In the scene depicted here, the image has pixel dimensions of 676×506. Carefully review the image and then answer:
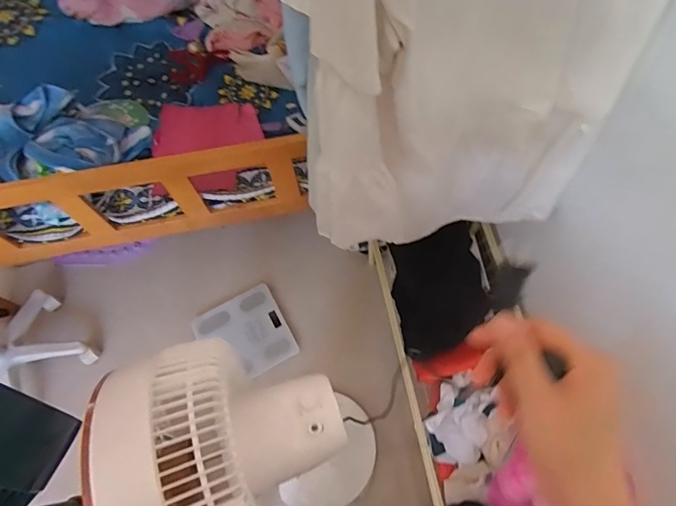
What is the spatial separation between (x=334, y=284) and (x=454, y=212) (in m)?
0.616

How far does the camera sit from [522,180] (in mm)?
799

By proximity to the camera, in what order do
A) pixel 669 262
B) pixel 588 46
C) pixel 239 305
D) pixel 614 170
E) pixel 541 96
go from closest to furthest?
1. pixel 588 46
2. pixel 541 96
3. pixel 669 262
4. pixel 614 170
5. pixel 239 305

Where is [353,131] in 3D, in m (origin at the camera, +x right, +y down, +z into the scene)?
(0.023, -0.167, 0.597)

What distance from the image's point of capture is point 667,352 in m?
0.714

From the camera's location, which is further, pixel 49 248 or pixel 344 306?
pixel 344 306

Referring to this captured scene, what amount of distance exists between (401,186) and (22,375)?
4.052ft

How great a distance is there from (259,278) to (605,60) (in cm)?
111.0

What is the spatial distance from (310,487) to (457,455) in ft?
1.217

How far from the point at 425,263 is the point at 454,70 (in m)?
0.753

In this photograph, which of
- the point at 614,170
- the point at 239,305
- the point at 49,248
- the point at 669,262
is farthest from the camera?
the point at 239,305

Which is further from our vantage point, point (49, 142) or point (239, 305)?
point (239, 305)

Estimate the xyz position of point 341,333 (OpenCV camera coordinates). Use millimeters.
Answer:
(14, 262, 1405)

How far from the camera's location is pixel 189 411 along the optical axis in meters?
0.449

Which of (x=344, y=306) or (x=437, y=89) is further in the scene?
(x=344, y=306)

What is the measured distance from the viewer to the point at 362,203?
746mm

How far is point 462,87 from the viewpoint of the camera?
54.7cm

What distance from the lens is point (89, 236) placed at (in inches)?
42.57

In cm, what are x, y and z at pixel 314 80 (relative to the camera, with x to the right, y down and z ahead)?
(-2.9, -22.7, 57.2)

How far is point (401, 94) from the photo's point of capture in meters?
0.547

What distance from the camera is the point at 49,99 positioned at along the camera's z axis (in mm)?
1143

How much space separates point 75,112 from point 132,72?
7.94 inches

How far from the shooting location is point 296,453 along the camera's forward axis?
518 millimetres
